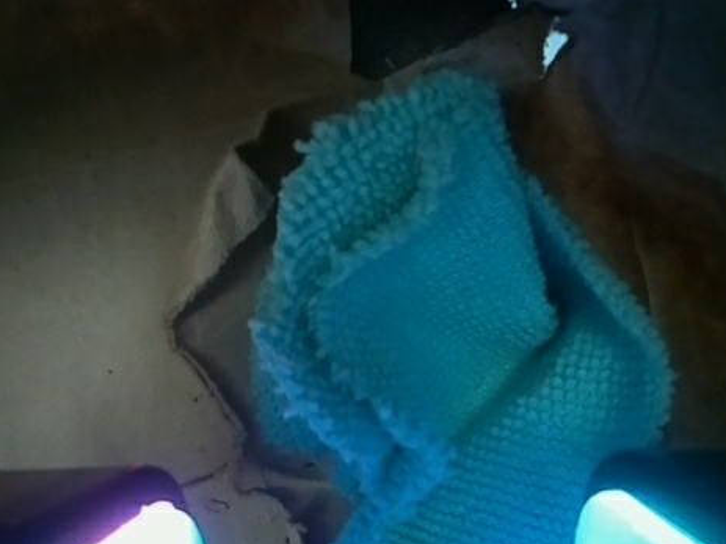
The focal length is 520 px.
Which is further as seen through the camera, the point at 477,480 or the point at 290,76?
the point at 290,76

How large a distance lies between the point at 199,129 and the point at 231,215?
0.114 feet

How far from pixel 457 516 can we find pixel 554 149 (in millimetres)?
60

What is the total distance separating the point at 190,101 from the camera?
10.2 centimetres

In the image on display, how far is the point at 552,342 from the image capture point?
0.259ft

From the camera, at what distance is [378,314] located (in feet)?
0.224

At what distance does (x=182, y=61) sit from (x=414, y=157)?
56 mm

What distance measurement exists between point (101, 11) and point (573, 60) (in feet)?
0.252

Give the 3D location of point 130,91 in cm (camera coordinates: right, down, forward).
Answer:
(-4.3, -3.4, 9.8)

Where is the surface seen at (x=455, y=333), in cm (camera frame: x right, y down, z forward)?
(1.3, 0.9, 7.4)

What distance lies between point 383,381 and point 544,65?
2.24 inches

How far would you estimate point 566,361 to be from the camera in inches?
3.03

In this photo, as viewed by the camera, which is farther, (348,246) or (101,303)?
(101,303)

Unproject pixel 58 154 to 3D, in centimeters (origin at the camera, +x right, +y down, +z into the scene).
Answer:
(-5.6, -2.2, 9.6)

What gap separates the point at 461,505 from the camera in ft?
0.240

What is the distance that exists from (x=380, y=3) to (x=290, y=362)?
2.62 inches

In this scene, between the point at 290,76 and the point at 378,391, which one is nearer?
the point at 378,391

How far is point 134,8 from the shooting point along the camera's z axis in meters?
0.088

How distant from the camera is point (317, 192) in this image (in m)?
0.065

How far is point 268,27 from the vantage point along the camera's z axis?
9.8 centimetres

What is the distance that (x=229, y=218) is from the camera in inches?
3.03
